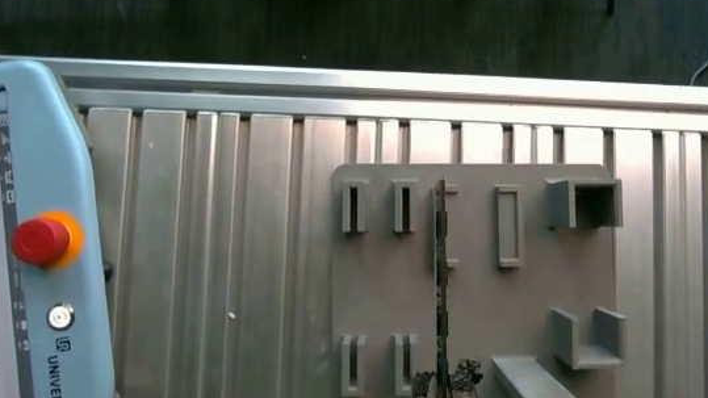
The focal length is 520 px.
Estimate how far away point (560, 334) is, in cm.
36.2
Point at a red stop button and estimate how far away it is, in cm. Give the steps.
Location: (41, 238)
Edge pixels: (41, 218), (41, 265)
Span in pixels = 265 - 218 = 47 px
Actual span ≈ 2.9 cm
Depth = focal length × actual span / span in pixels = 520 × 2.9 / 47 = 32.1 cm
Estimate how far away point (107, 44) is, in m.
1.19
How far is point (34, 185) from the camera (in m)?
0.33
